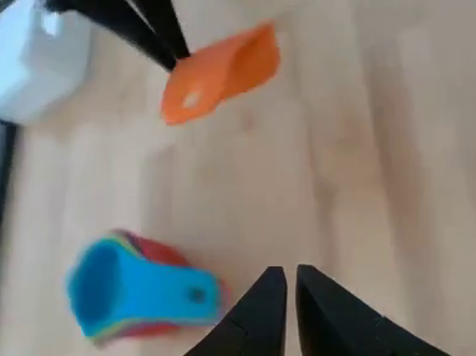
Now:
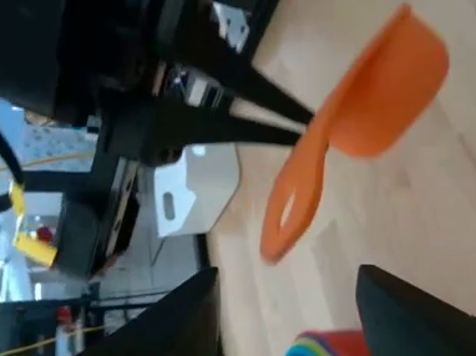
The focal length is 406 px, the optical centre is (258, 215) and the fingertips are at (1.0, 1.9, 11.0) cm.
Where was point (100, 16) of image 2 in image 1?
out of view
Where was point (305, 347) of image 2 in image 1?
[115, 240]
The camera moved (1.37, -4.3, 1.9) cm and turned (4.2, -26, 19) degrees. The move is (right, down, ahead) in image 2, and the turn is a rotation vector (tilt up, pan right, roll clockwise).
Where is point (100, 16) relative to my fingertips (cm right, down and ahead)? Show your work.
Same point in image 1: out of view, so can't triangulate
Depth by eye ≈ 14.7 cm
Right of the camera = (x - centre x) * depth / focal length = (100 - 258) * 14.7 / 406 = -5.7 cm
Down from the camera = (y - centre y) * depth / focal length = (16 - 215) * 14.7 / 406 = -7.2 cm
From the fingertips = (right, down, depth) - fingertips = (-5.7, -7.2, 14.7) - (1.0, 1.9, 11.0) = (-6.7, -9.1, 3.7) cm
Between the fingers? no
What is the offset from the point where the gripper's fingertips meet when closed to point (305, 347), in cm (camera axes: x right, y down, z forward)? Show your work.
Same point in image 1: (115, 240)
Lens distortion: small
Corrected for the turn = (115, 240) rotated by (-4.2, 26, -19) degrees = (322, 282)
Parallax in y = 282 - 347 = -65 px
Pixels from centre = 282 - 215 = 67 px
Depth = (focal length * move down - pixels from centre * move ahead) / parallax = (406 * (-4.3) - 67 * 1.9) / (-65) = (-1745.8 - 127.3) / (-65) = -1873.1 / (-65) = 28.8 cm
Right of the camera = (x - centre x) * depth / focal length = (305 - 258) * 28.8 / 406 = 3.3 cm
Down from the camera = (y - centre y) * depth / focal length = (347 - 215) * 28.8 / 406 = 9.4 cm
From the fingertips = (right, down, depth) - fingertips = (3.3, 9.4, 28.8) - (1.0, 1.9, 11.0) = (2.3, 7.5, 17.8) cm
Between the fingers? no
